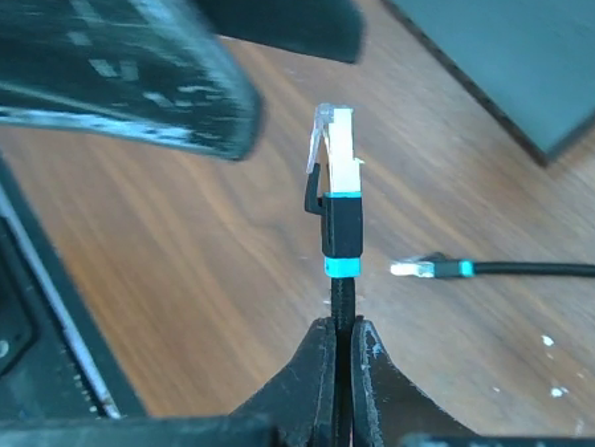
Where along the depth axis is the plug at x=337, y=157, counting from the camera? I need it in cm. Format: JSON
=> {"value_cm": 12.8}
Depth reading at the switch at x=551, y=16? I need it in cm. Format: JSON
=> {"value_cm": 25.7}
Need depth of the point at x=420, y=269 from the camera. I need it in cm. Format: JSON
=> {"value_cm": 28.6}
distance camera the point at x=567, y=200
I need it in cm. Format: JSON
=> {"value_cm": 25.8}
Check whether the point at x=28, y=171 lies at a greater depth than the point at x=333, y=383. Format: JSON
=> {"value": true}
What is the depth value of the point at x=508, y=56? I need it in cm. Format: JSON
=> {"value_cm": 26.4}
